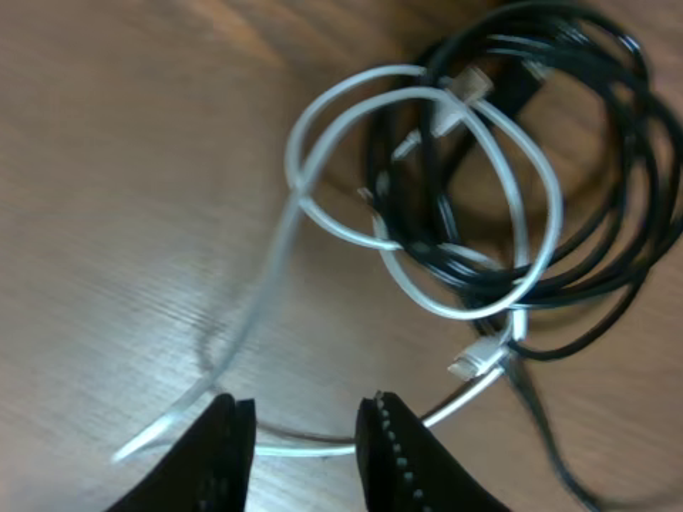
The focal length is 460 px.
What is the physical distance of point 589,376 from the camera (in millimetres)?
210

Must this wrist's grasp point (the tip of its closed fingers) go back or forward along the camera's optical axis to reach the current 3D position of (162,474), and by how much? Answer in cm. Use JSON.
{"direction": "back", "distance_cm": 3.5}

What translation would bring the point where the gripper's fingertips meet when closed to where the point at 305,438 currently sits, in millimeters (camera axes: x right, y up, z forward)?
(-8, -45, 104)

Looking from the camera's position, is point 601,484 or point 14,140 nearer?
point 14,140

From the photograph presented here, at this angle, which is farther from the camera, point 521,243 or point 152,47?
point 521,243

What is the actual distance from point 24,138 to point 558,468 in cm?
26.7

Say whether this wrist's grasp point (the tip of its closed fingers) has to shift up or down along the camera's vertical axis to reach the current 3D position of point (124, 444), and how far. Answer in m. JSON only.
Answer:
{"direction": "down", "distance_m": 0.047}

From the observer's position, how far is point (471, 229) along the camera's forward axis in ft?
0.646

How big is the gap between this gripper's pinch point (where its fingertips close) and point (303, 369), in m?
0.102

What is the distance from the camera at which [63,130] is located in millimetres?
175

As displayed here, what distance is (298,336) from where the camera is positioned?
0.636 feet

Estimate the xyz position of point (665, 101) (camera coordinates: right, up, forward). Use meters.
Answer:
(0.134, 0.064, 0.200)

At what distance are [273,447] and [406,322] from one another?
79 mm

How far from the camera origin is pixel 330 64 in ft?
0.602

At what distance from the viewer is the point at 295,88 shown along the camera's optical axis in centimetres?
18.3

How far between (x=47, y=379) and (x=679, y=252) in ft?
0.902

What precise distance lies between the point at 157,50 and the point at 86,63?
0.093ft

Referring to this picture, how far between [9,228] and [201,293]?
8.2cm

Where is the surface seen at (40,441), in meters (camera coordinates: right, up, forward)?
(-0.129, -0.079, 0.187)

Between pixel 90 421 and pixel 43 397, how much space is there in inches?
0.87

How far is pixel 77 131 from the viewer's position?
0.175 meters

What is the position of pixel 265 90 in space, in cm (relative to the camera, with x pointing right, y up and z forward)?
(-3.1, 6.6, 18.2)

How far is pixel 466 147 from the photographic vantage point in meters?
0.192

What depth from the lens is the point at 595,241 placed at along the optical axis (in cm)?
20.3
